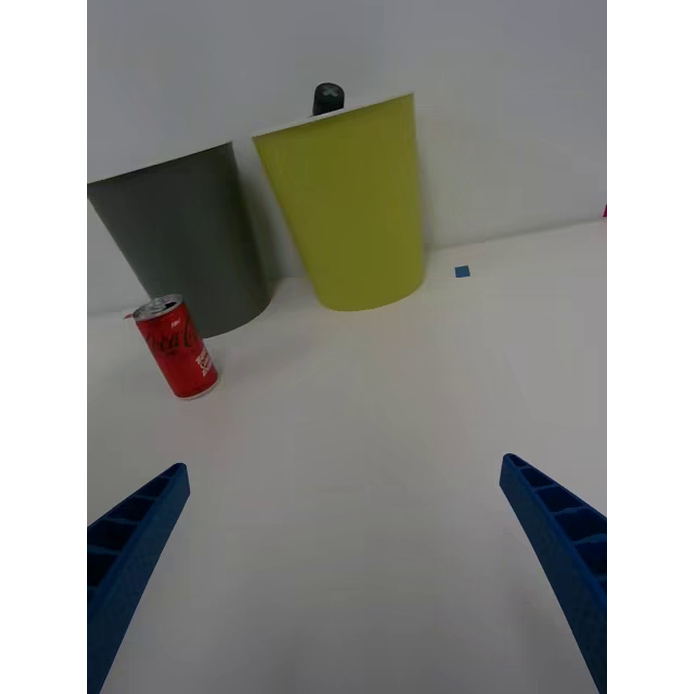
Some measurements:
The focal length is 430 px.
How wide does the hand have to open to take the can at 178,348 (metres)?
Just about 0.050 meters.
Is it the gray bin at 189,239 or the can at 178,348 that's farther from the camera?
I'd go with the gray bin.
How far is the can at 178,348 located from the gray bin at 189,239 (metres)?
About 0.162 meters, straight-line.
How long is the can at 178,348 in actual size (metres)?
I'd say 0.111 meters.
